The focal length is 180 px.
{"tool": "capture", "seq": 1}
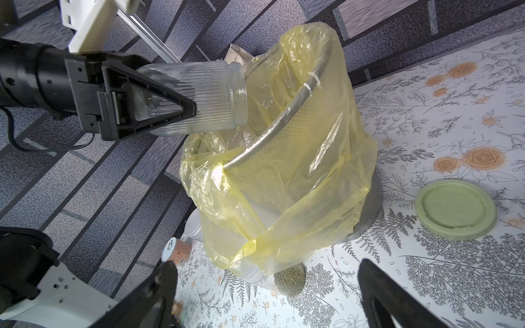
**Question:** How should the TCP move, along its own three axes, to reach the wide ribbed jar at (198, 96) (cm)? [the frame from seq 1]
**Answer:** left: 7.5, up: 6.1, forward: 15.1

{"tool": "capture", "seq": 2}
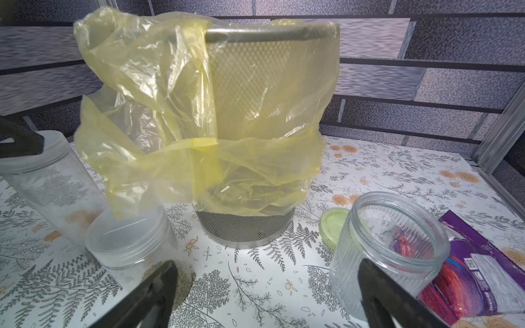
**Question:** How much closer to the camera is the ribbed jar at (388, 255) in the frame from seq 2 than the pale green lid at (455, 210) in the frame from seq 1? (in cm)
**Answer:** 9.8

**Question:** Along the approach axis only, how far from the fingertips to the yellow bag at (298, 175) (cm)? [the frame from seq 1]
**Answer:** 10.1

